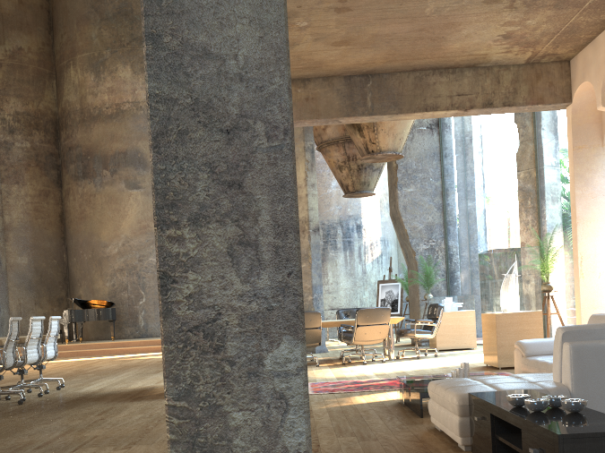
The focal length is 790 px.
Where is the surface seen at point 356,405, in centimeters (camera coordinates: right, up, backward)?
(50, -164, -712)

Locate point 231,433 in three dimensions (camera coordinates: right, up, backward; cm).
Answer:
(-22, -64, -236)

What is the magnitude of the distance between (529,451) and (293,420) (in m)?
1.43

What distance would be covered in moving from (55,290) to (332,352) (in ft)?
39.4

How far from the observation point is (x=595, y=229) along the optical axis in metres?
10.3

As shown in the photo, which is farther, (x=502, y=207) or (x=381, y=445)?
(x=502, y=207)

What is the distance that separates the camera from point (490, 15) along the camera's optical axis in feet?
28.3

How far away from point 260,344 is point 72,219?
23241 millimetres

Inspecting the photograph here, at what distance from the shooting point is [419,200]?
16.8m

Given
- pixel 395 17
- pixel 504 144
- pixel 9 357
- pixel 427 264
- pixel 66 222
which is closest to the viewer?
pixel 395 17

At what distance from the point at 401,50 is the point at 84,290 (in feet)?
55.4

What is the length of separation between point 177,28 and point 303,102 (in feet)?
26.0

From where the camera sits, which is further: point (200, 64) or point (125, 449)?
point (125, 449)

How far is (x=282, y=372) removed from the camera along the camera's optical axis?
7.83ft

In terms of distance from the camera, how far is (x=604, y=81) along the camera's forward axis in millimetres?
9414

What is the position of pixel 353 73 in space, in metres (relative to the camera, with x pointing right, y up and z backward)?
(0.64, 1.90, -10.32)

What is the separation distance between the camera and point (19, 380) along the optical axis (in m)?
12.9

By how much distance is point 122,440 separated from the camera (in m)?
5.78

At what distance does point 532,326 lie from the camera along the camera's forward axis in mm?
10076

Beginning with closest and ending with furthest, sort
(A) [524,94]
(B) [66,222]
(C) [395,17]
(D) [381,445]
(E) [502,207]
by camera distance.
(D) [381,445] → (C) [395,17] → (A) [524,94] → (B) [66,222] → (E) [502,207]

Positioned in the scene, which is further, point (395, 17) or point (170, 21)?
point (395, 17)

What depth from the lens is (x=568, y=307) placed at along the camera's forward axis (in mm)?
26758

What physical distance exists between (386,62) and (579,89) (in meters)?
2.44
